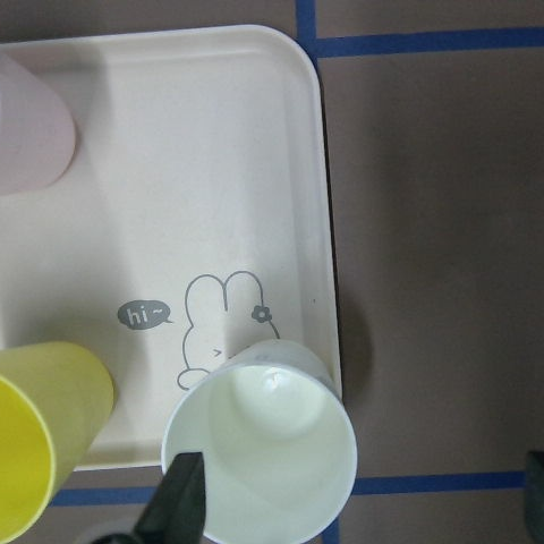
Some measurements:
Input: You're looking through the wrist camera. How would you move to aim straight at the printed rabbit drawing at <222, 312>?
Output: Translate 2.8 inches left and 0.9 inches up.
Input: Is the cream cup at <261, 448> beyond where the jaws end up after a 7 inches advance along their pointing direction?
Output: No
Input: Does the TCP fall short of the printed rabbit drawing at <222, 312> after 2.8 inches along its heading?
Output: Yes
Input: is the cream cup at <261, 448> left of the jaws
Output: Yes
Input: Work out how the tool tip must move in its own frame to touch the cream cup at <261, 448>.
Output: It's 2.0 inches left, 1.9 inches down and 4.6 inches forward in the gripper's frame.
